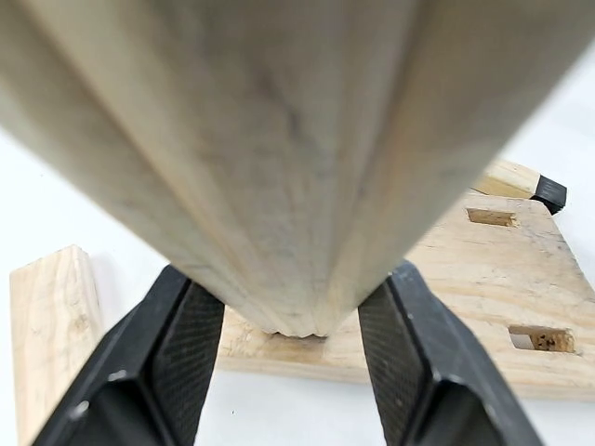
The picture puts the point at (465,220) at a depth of 15.5 cm.
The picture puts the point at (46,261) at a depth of 15.9 cm.
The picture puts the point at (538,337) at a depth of 12.1 cm.
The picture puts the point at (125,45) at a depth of 2.8 cm.
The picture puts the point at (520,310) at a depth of 12.2 cm.
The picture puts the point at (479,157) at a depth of 3.9 cm.
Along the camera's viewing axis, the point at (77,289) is 15.3 cm out.
